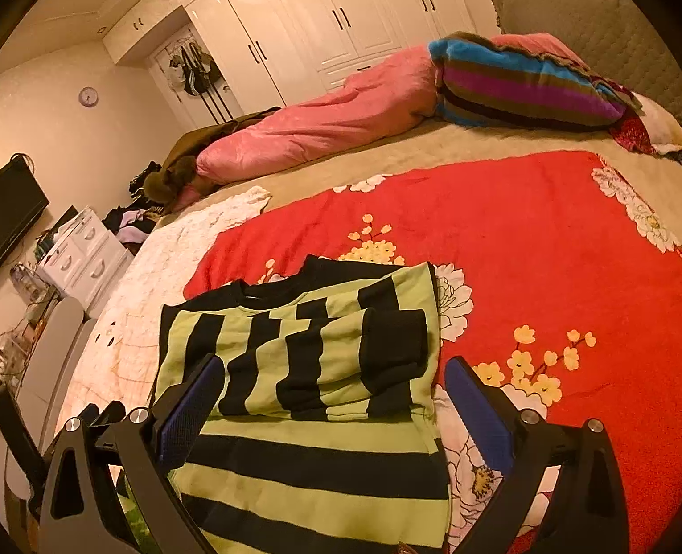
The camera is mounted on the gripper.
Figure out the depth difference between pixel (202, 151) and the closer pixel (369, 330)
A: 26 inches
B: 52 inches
A: 26 inches

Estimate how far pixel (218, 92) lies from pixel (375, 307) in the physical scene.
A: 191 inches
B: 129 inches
B: 129 inches

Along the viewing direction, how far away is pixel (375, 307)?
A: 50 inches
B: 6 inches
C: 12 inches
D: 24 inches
C: 12 inches

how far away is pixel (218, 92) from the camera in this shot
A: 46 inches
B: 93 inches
B: 93 inches

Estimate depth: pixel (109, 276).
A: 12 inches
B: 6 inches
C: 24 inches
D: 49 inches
D: 49 inches

